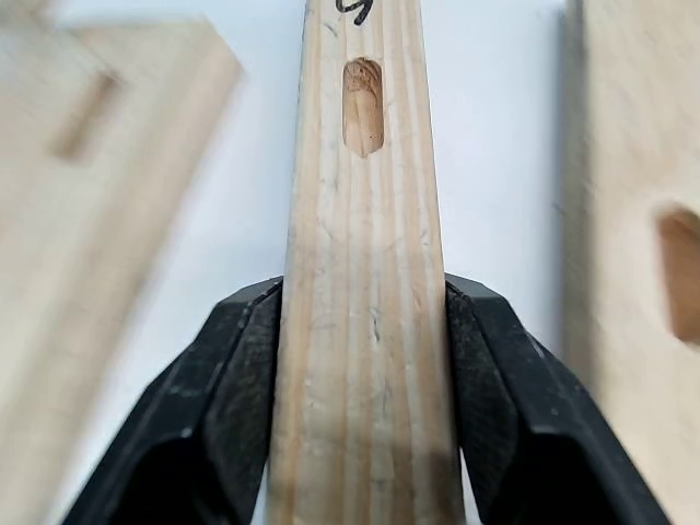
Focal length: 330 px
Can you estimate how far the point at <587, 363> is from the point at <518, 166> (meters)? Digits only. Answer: 0.068
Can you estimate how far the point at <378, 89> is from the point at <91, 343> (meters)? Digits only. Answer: 0.123
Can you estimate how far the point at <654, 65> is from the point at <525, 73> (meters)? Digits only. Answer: 0.044
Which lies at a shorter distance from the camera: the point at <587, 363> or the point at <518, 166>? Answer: point at <587, 363>
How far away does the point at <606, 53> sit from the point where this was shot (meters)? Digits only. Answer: 0.124
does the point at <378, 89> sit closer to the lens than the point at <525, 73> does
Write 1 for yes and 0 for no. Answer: 1
